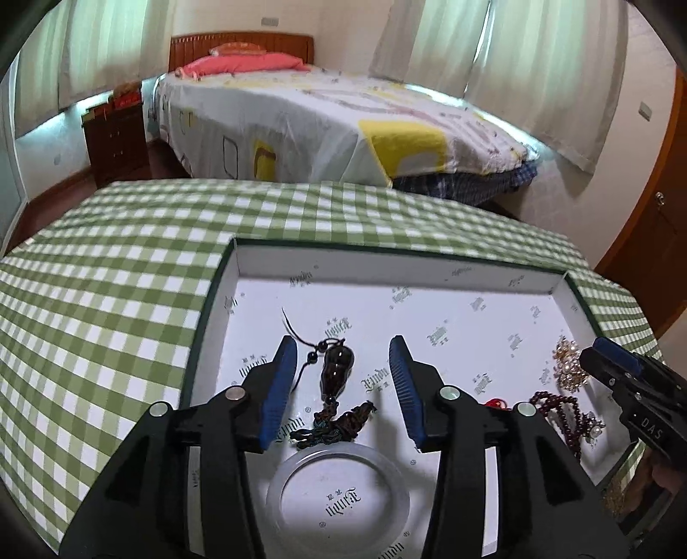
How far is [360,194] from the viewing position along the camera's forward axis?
32.4 cm

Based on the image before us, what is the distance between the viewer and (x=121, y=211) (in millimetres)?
222

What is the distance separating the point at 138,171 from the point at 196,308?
1887 millimetres

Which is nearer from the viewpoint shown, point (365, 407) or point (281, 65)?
point (365, 407)

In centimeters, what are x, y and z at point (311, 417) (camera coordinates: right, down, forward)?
(-1.8, 7.6, 13.0)

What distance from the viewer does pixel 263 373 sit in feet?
0.29

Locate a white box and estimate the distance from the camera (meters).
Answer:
(399, 267), 0.197 meters

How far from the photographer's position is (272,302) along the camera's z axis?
179 millimetres

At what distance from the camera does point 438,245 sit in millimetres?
243

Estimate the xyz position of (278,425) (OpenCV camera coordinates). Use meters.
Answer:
(-0.022, 0.050, 0.078)

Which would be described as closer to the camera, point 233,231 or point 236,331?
point 236,331

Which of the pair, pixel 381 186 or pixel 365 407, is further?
pixel 381 186

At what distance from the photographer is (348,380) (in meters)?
0.15

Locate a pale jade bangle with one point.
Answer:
(336,486)

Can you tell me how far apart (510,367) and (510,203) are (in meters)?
1.65

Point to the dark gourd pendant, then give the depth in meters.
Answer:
(336, 372), 0.139 meters

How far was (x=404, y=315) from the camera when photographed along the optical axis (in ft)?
0.62

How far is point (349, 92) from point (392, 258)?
634 millimetres

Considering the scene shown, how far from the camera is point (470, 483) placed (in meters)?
0.04

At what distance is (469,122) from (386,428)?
43.97 inches
